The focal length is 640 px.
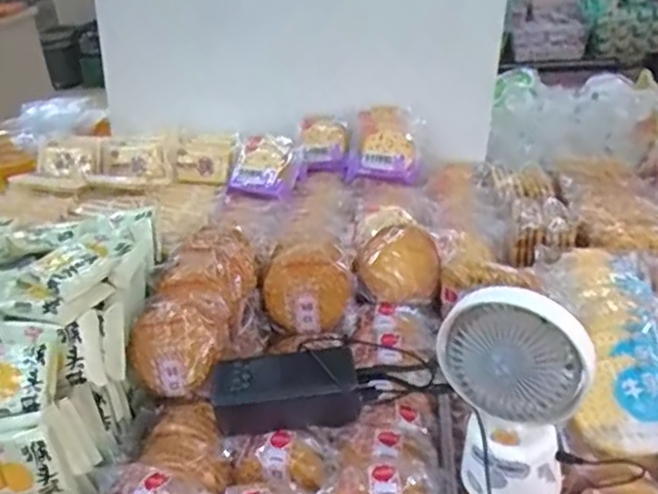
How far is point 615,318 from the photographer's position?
23.83 inches

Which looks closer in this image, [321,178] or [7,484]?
[7,484]

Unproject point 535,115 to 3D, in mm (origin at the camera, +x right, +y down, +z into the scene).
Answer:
(311, -198, 986)

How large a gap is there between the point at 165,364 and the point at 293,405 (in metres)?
0.141

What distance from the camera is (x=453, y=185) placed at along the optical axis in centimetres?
88.9

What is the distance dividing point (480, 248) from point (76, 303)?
0.436 meters

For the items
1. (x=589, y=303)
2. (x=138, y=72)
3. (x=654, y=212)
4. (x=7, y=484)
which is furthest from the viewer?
(x=138, y=72)

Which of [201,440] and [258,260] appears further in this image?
[258,260]

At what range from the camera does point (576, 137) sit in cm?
95.1

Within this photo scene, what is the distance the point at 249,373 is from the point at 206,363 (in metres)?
0.057

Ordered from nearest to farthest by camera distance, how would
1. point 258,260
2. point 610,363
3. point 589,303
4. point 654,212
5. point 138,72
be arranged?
point 610,363
point 589,303
point 258,260
point 654,212
point 138,72

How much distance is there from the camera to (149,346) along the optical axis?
0.628 metres

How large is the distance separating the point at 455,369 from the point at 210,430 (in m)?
0.239

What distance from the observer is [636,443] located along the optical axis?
538 mm

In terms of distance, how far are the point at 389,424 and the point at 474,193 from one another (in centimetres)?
38.5

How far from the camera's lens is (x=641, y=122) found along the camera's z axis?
925 mm

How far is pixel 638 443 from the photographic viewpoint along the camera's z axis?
0.537 meters

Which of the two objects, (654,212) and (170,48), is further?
(170,48)

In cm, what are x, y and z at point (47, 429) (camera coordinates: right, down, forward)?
(-22.7, 14.7, 50.5)

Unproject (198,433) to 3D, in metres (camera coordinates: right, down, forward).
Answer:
(-0.120, 0.171, 0.581)

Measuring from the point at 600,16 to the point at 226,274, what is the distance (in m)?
2.193

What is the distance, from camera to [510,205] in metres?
0.811

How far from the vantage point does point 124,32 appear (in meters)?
0.940
